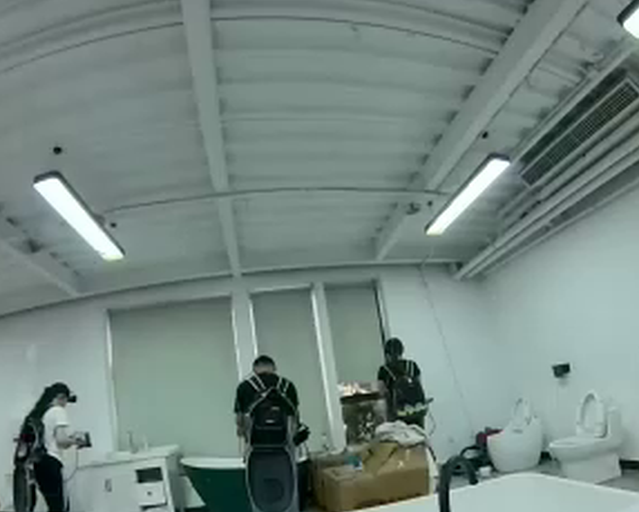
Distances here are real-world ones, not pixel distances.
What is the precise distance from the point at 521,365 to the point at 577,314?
1470mm

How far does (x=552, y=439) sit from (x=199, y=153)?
244.52 inches

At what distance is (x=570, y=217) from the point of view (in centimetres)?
437.5

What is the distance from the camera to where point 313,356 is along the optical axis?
5476 millimetres

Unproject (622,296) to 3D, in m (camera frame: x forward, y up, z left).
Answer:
(3.525, -0.213, -3.801)

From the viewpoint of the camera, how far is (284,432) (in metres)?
2.490

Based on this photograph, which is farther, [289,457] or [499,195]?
[499,195]

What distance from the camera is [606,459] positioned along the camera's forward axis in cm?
282.7

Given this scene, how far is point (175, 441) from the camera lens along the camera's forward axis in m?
4.428

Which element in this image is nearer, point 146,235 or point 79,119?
point 79,119

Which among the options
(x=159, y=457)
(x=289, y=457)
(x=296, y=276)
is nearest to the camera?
(x=289, y=457)

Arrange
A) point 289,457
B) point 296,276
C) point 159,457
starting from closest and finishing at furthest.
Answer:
point 289,457 → point 159,457 → point 296,276

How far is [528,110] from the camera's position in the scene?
3406mm

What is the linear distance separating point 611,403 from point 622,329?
952 mm

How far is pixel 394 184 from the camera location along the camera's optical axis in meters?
4.553

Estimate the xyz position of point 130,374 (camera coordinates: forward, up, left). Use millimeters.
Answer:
(4812, -1744, 3084)

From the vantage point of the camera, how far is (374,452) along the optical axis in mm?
3267

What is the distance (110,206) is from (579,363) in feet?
21.231

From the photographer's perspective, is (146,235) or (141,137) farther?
(146,235)

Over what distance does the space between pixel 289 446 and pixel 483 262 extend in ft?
15.594

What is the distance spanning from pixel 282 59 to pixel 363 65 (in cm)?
66.4

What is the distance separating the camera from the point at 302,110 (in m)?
3.260

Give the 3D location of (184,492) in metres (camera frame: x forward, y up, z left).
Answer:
(3.969, -3.391, 2.074)
